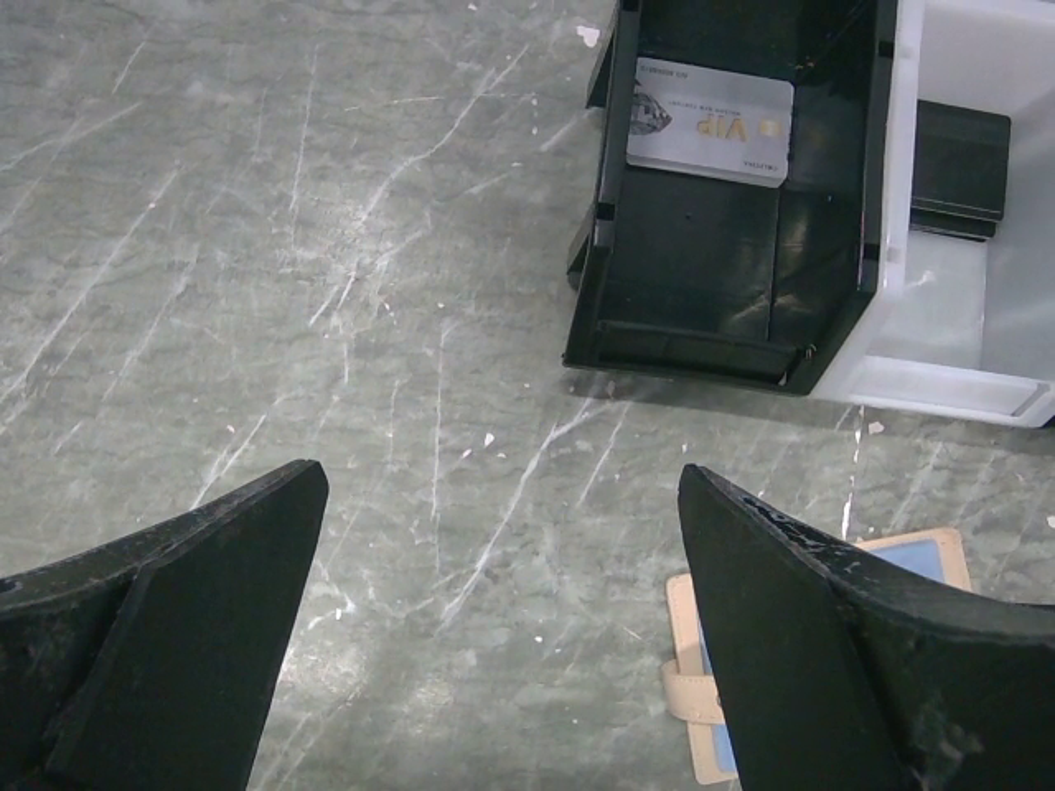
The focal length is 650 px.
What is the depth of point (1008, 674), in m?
0.056
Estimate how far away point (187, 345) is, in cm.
31.7
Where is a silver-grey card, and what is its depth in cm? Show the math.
Location: (712, 121)
Edge pixels: (703, 174), (719, 70)
Apparent size = √((719 − 703)² + (174 − 70)²) = 105 px
Actual size ≈ 5.6 cm
Distance from the camera = focal length × actual size ÷ apparent size = 650 × 5.6 ÷ 105 = 34.7 cm
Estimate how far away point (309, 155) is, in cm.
32.8
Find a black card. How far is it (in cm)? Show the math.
Location: (960, 160)
Edge pixels: (955, 235), (964, 110)
Apparent size = √((964 − 955)² + (235 − 110)²) = 125 px
Actual size ≈ 6.7 cm
Distance from the camera = focal length × actual size ÷ apparent size = 650 × 6.7 ÷ 125 = 34.8 cm
